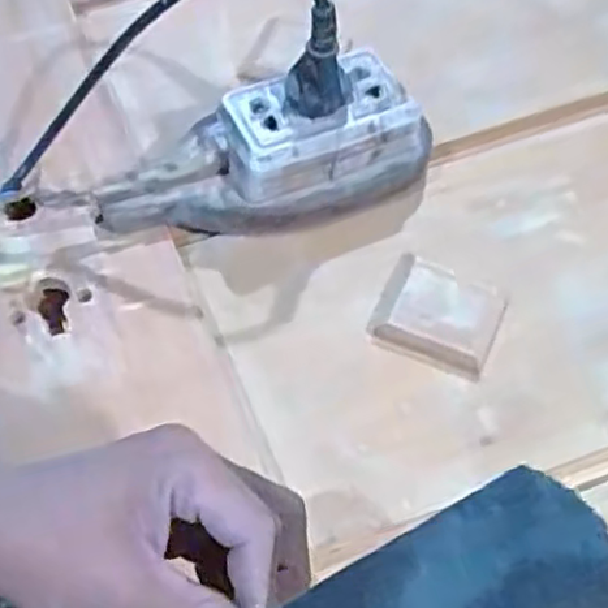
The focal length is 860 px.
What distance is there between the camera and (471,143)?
584mm

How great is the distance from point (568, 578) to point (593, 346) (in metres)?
0.31

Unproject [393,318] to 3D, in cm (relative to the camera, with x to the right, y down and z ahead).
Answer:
(4.9, 1.0, 49.1)

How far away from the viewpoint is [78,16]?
0.63 meters

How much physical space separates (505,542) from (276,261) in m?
0.32

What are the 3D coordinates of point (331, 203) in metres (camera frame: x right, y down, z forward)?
(0.014, -0.057, 0.528)

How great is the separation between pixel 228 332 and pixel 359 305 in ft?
0.25

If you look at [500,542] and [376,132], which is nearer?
[500,542]

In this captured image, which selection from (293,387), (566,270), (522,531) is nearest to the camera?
(522,531)

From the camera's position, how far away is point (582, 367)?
49.0 centimetres

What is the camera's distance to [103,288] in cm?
48.9

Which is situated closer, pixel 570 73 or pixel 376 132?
pixel 376 132

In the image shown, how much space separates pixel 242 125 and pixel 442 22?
0.23 m

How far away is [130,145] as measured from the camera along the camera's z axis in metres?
0.57

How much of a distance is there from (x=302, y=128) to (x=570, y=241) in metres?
0.18

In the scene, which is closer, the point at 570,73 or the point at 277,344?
the point at 277,344

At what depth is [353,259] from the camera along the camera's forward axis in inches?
20.65

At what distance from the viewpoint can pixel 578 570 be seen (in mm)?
211

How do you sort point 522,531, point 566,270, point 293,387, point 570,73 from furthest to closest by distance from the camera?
1. point 570,73
2. point 566,270
3. point 293,387
4. point 522,531

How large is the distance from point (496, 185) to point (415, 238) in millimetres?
70

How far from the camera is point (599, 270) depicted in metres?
0.54

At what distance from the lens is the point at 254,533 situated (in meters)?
0.27

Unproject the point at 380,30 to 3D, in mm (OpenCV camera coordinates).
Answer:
(51, -188, 643)
